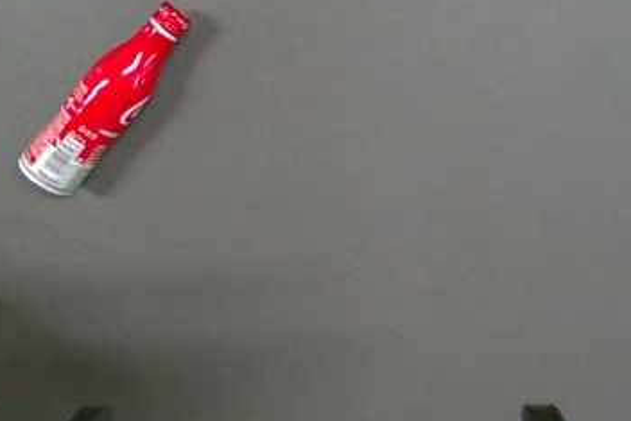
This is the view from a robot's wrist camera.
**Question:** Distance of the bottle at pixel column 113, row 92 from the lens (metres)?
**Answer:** Close to 0.558 metres.

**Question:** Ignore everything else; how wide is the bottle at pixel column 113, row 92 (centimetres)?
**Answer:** It's about 5.1 centimetres across.

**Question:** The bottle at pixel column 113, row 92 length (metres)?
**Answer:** Roughly 0.191 metres at its longest.

